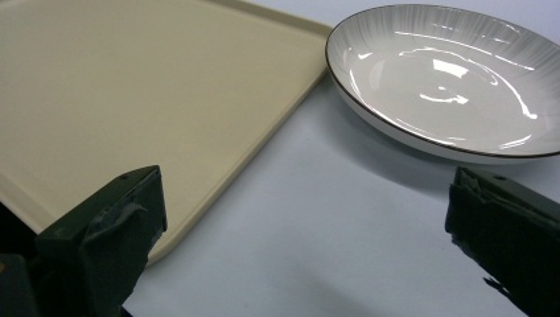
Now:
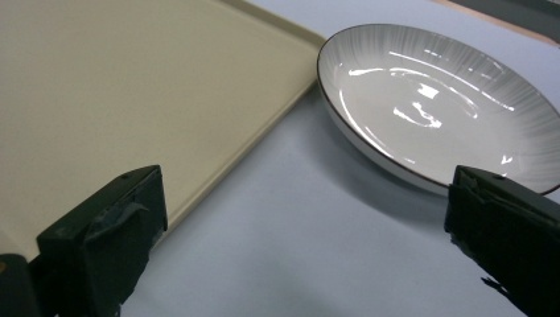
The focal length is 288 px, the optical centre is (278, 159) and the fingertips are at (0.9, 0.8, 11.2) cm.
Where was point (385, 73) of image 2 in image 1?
[396, 52]
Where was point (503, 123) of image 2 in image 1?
[527, 86]
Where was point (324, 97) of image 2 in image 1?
[336, 83]
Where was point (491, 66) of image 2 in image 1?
[509, 31]
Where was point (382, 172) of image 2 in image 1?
[402, 147]
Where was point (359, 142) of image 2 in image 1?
[376, 121]
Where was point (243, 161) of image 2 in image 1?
[263, 150]
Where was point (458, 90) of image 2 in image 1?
[476, 60]
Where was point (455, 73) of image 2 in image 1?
[470, 43]
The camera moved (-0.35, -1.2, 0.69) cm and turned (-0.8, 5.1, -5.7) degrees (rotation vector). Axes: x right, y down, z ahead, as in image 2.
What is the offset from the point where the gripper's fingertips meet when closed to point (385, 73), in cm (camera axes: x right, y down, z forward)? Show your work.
In image 1: (396, 52)
Lens distortion: small, but there's too little parallax to triangulate reliably
Estimated depth: about 25.8 cm
Right of the camera = (x - centre x) * depth / focal length = (385 - 278) * 25.8 / 288 = 9.6 cm
Down from the camera = (y - centre y) * depth / focal length = (73 - 159) * 25.8 / 288 = -7.7 cm
From the fingertips = (right, down, depth) - fingertips = (9.6, -7.7, 25.8) - (0.9, 0.8, 11.2) = (8.7, -8.5, 14.6) cm
Between the fingers? no
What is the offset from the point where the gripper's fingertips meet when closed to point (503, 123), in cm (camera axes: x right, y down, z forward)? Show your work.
In image 1: (527, 86)
Lens distortion: small
Corrected for the turn = (527, 86) rotated by (0.8, -5.1, 5.7) degrees = (492, 109)
Shift in y = 109 - 123 = -14 px
Pixels from centre = 109 - 159 = -50 px
Depth = (focal length * move down - pixels from centre * move ahead) / shift = (288 * (-1.2) - (-50) * 0.69) / (-14) = (-345.6 - (-34.5)) / (-14) = -311.1 / (-14) = 22.2 cm
Right of the camera: about 17.6 cm
Down from the camera: about -2.8 cm
From the fingertips = (right, down, depth) - fingertips = (17.6, -2.8, 22.2) - (0.9, 0.8, 11.2) = (16.7, -3.6, 11.0) cm
Between the fingers? no
